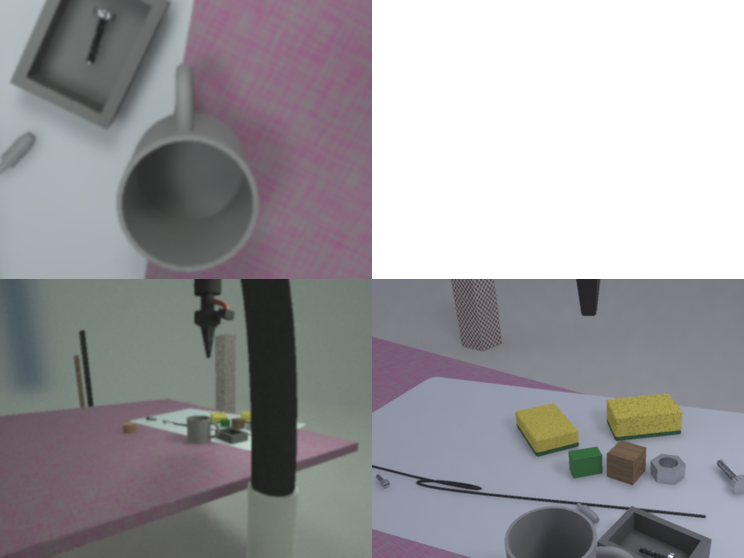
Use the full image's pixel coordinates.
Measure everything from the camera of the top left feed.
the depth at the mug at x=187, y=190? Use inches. The mug at x=187, y=190 appears at a camera distance of 15.0 inches.
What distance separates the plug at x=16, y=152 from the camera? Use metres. The plug at x=16, y=152 sits 0.371 metres from the camera.
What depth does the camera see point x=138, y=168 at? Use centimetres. The distance from the camera to point x=138, y=168 is 37.9 centimetres.
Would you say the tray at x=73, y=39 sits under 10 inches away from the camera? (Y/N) N
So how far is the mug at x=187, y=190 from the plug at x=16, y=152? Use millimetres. As the crow flies, the mug at x=187, y=190 to the plug at x=16, y=152 is 119 millimetres.
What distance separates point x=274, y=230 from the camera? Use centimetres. The estimated depth of point x=274, y=230 from the camera is 39.2 centimetres.
